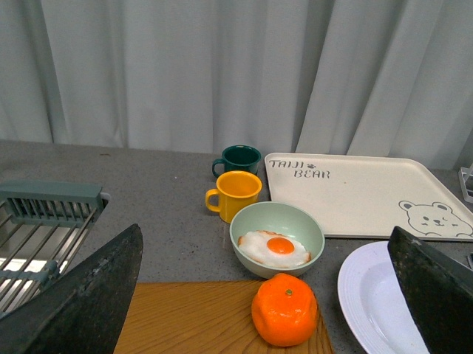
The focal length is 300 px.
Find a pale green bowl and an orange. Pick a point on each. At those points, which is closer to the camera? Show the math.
Pale green bowl: at (275, 217), depth ≈ 48.4 cm
Orange: at (284, 307), depth ≈ 31.5 cm
Compare the depths: 31.5 < 48.4
Closer: orange
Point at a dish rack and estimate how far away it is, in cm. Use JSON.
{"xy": [48, 217], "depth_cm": 59.1}
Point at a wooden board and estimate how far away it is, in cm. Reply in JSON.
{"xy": [174, 317], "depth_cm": 35.4}
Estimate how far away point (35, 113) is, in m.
0.694
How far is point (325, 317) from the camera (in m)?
0.383
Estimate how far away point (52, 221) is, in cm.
58.5
